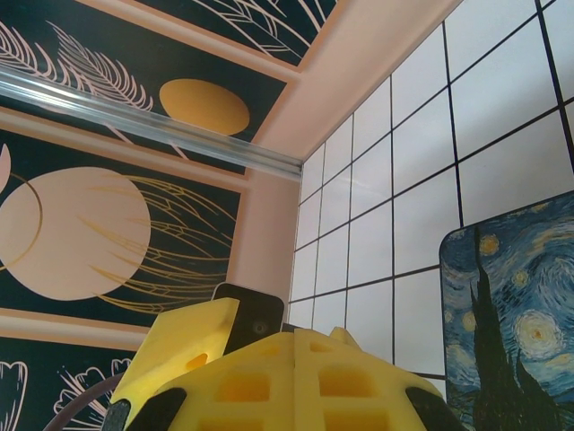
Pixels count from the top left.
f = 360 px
The painted box at pixel (x=511, y=314) lies at a distance from the point at (x=515, y=352) of about 1.9cm.
The estimated depth of the point at (x=290, y=39) from the camera is 52.7cm.
The range from the camera to the painted box at pixel (x=511, y=314) is 18.7cm.
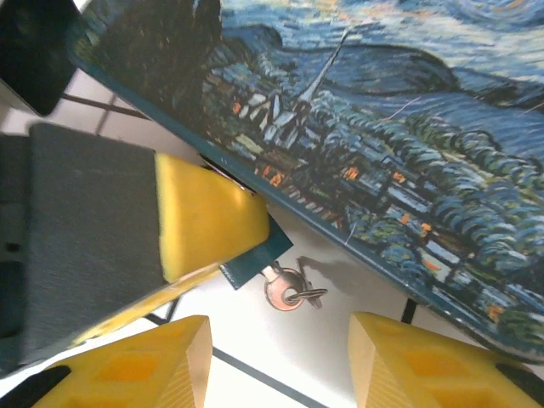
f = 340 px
The padlock at pixel (x=252, y=263) lies at a distance from the point at (x=412, y=383) of about 6.1cm.
The estimated depth of the point at (x=411, y=130) from the camera is 7.3cm.
The range from the camera to the padlock at pixel (x=252, y=263) is 10.9cm.
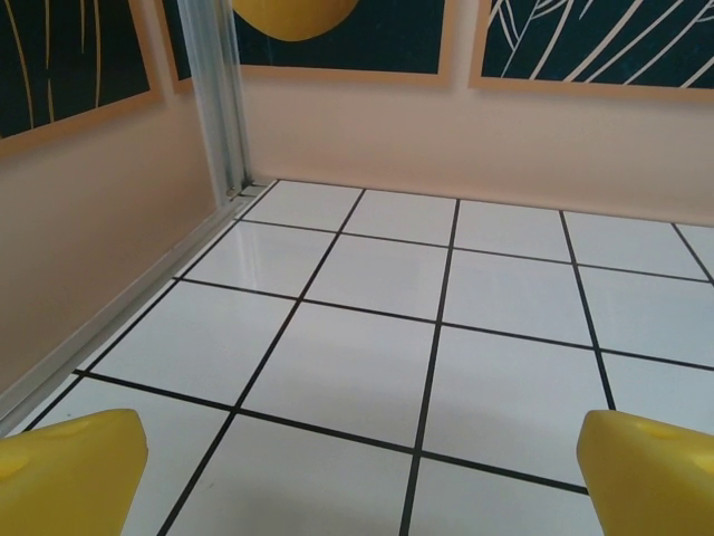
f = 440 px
The metal post at pixel (x=218, y=95) lies at a distance from the point at (x=174, y=116) of about 6.2cm.
The estimated depth of the metal post at pixel (x=218, y=95) from the camera is 47.9cm.
The range from the camera to the point at (x=479, y=371) is 26.3cm.
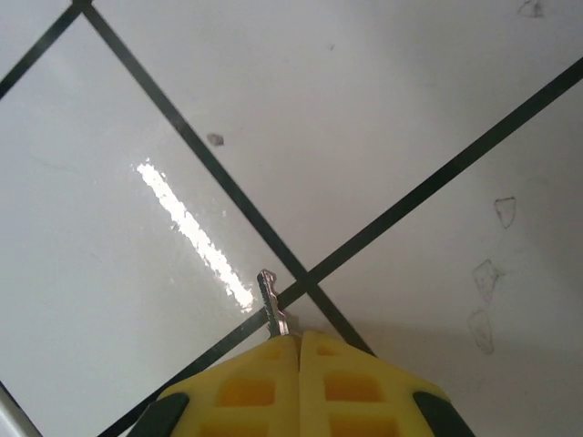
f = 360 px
The key at pixel (x=270, y=299) lies at a distance from the point at (x=577, y=170) of about 8.1cm.
The estimated depth of the point at (x=548, y=173) from the camera is 8.5cm.
The range from the camera to the point at (x=213, y=186) is 9.7cm.
